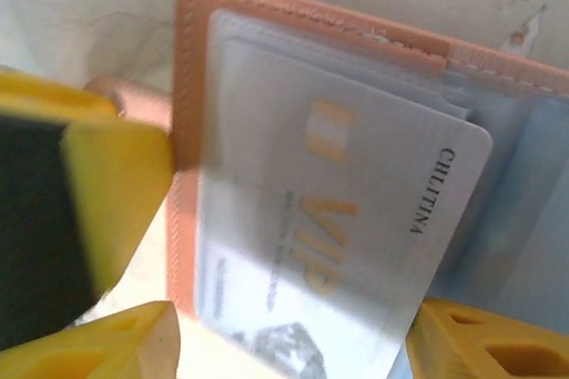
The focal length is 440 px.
[request] Work out how the tool tip must move in its own frame to touch the pale VIP card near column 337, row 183. Reply in plain English.
[reply] It needs 0.010 m right, 0.028 m up and 0.012 m forward.
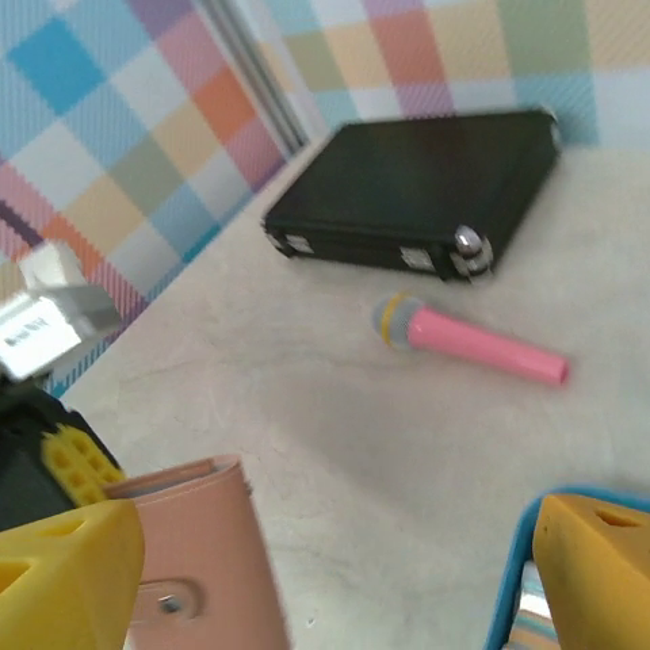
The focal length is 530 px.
[request] Work out how the tool tip must move in its own frame to touch the card holder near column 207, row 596. Reply in plain English.
[reply] It needs 0.059 m left, 0.150 m down and 0.098 m forward.
